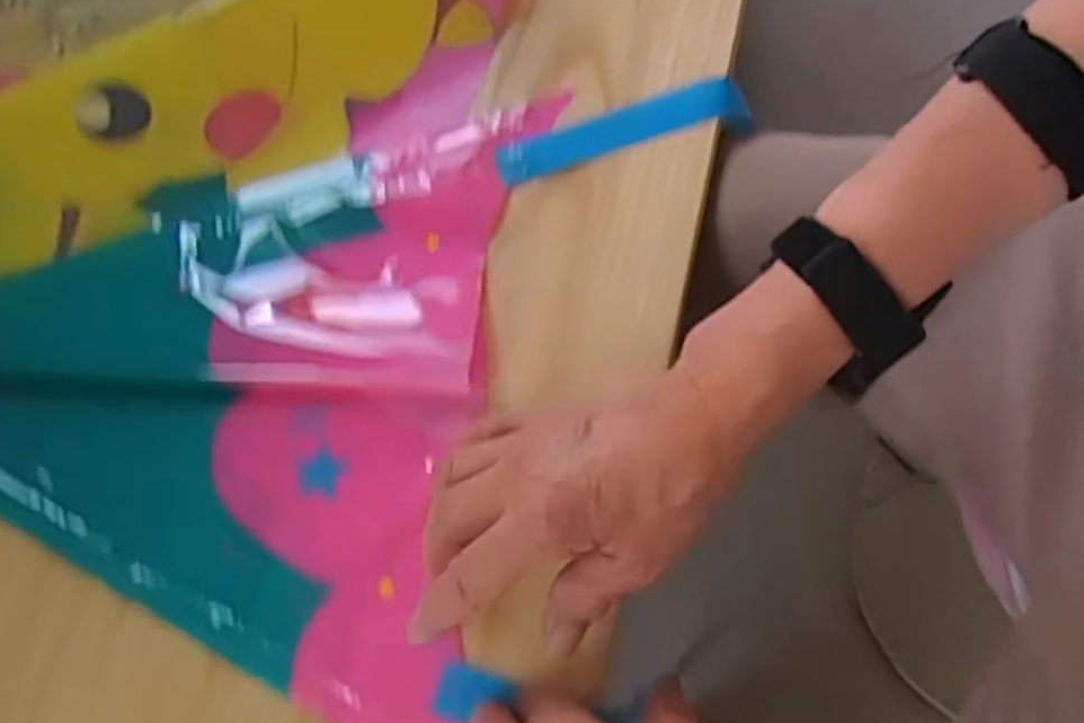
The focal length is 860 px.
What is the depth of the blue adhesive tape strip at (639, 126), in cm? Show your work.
Opposite edges: (495, 163), (744, 97)
True size: about 14.5 cm
Size in pixels = sqrt((744 - 495)^2 + (163 - 97)^2) = 258 px
Depth = focal length * true size / size in pixels = 860 * 14.5 / 258 = 48.3 cm
